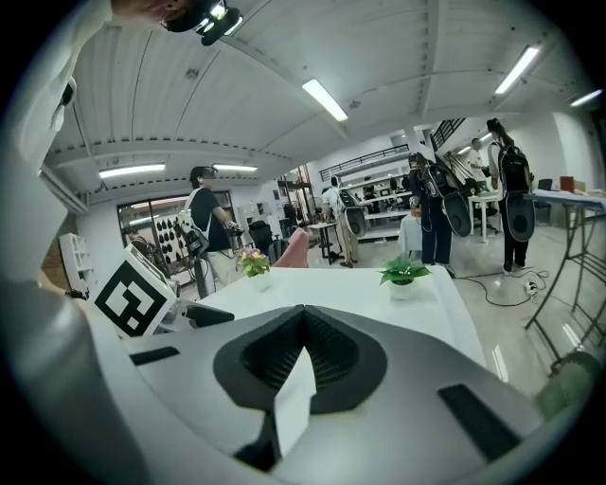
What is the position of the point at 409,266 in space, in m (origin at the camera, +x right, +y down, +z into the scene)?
(0.220, 0.062, 0.259)

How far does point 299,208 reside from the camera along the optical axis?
18.992ft

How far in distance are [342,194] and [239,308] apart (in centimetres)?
207.9

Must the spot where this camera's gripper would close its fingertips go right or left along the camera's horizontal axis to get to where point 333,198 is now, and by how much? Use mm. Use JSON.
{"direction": "right", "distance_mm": 458}

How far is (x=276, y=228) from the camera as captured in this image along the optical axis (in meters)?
5.48

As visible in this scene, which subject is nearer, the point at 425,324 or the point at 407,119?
the point at 425,324

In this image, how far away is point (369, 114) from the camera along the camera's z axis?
2.40 meters

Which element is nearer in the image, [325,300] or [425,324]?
[425,324]

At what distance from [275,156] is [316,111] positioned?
2168 millimetres

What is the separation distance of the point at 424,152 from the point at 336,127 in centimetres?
348.1

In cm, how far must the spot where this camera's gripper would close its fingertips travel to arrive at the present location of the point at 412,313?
26.2

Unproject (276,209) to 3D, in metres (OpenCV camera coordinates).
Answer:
(-1.115, -1.093, 5.537)

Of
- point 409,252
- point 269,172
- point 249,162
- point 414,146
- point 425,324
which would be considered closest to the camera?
point 425,324

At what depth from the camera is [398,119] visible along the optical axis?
251.8 centimetres

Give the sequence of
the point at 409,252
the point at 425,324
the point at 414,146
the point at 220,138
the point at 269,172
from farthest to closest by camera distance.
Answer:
the point at 269,172 → the point at 414,146 → the point at 220,138 → the point at 409,252 → the point at 425,324

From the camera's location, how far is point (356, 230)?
202.1 centimetres

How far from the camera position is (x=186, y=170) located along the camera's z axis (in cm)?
284.8

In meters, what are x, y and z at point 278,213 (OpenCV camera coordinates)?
(-1.044, -0.947, 5.582)

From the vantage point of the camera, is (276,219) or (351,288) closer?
(351,288)

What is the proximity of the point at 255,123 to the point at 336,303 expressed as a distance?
3112 millimetres

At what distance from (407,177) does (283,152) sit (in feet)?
10.80

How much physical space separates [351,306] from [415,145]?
13.743 ft

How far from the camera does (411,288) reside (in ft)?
0.83

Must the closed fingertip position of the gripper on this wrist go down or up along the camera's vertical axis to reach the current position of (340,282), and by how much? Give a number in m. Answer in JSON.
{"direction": "down", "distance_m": 0.087}

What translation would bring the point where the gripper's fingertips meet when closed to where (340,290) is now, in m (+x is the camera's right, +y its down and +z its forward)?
(0.106, 0.096, 0.274)

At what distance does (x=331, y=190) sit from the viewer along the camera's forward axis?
7.364 ft

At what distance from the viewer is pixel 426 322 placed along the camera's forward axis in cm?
18.6
